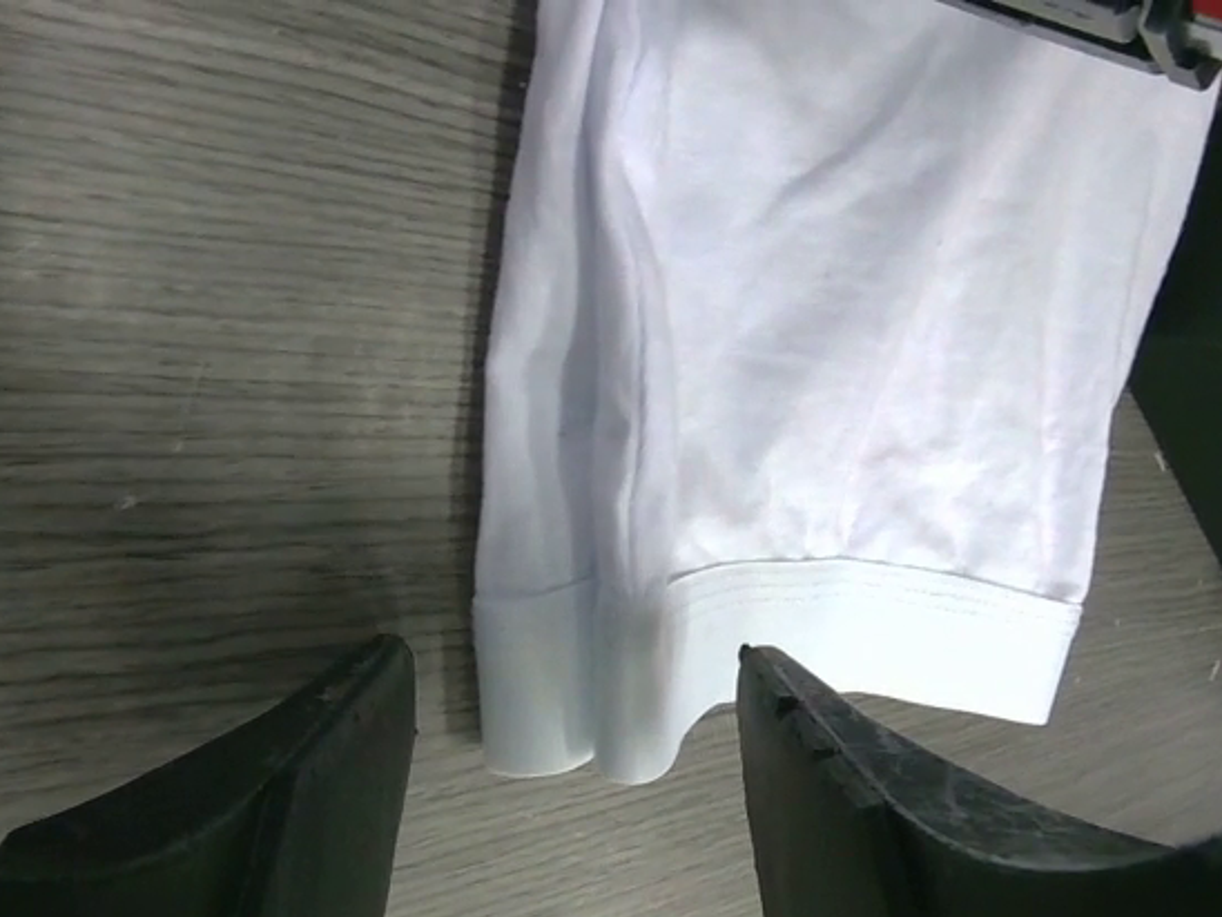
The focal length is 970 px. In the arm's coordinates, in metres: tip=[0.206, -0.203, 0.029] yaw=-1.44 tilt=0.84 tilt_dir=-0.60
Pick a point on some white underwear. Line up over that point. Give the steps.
White underwear: pixel (803, 335)
Spot straight below the gripper: (539, 640)
Gap right in the image ≈ 0.055 m
Gap up in the image ≈ 0.046 m
Image right, in the arm's axes = (cos(yaw), sin(yaw)) = (cos(-1.44), sin(-1.44)) = (0.130, -0.991)
Image up, in the arm's axes = (-sin(yaw), cos(yaw)) = (0.991, 0.130)
Move = gap right × image right + gap up × image up = 0.055 × (0.130, -0.991) + 0.046 × (0.991, 0.130) = (0.053, -0.049) m
Target = tip + move = (0.206, -0.203) + (0.053, -0.049) = (0.259, -0.252) m
Length of the move = √(0.053² + (-0.049)²) = 0.072 m
Lined up before the move (within 0.02 m)? 0.072 ≥ 0.02, so no
